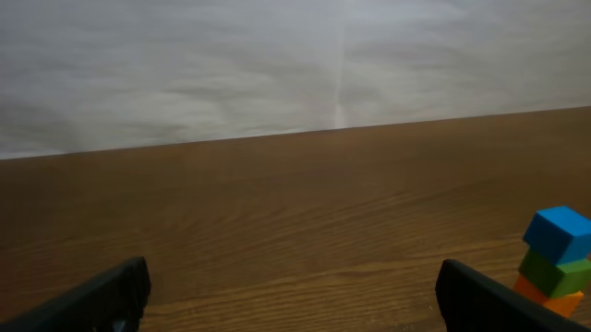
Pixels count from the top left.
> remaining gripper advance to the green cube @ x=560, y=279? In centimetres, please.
9.0 cm in the pointing direction.
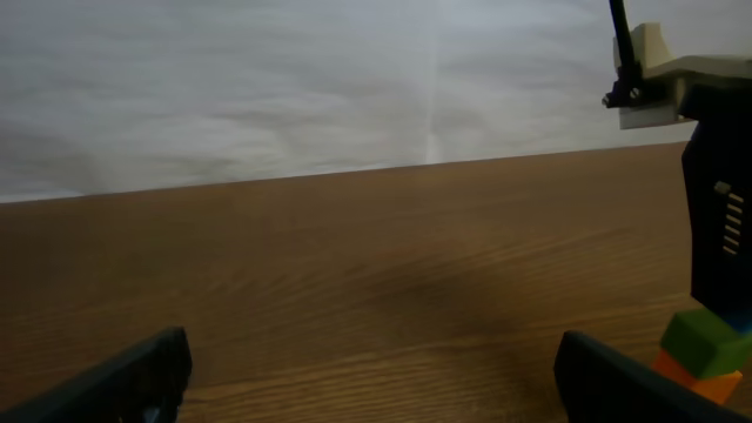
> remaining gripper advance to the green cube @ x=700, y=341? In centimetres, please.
9.7 cm in the pointing direction.
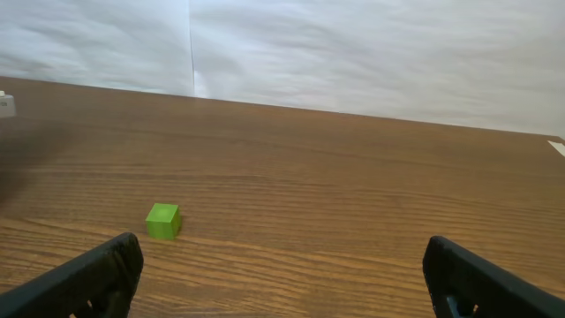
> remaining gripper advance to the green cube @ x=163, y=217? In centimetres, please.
16.3 cm in the pointing direction.
